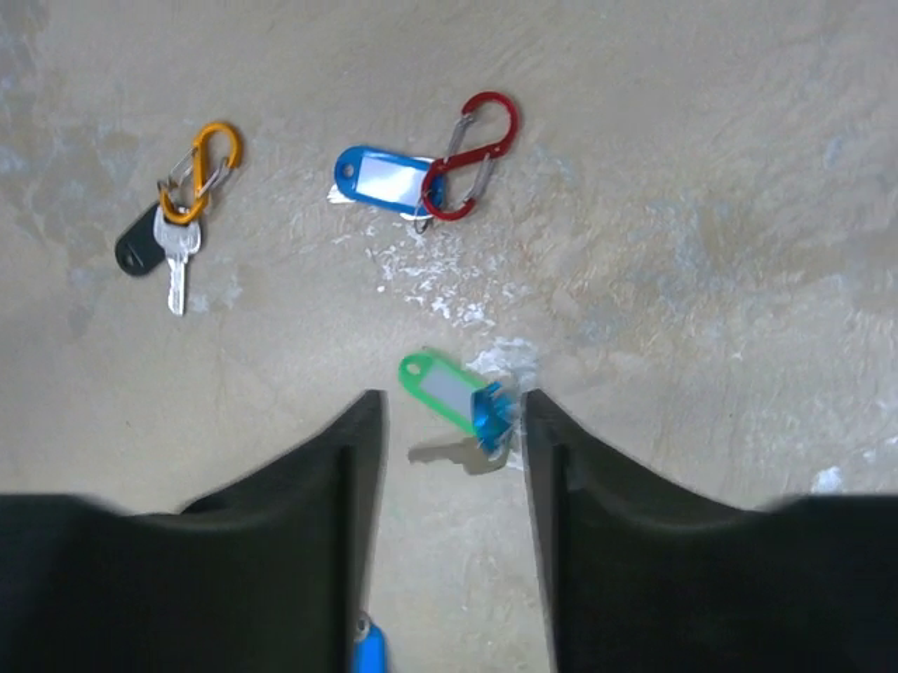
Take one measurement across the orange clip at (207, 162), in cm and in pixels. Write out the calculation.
Physical size ~ 5.3 cm
Edge pixels: (166, 217), (234, 128)
Size in the image = sqrt((234 - 166)**2 + (217 - 128)**2) = 112 px
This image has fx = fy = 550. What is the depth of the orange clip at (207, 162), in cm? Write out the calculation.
Depth = focal length * physical size / size in the image = 550 * 5.3 / 112 = 26.0 cm
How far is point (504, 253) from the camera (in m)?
0.22
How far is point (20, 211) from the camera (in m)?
0.29
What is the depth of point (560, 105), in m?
0.20
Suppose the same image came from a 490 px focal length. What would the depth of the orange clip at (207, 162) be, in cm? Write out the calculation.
Depth = focal length * physical size / size in the image = 490 * 5.3 / 112 = 23.2 cm
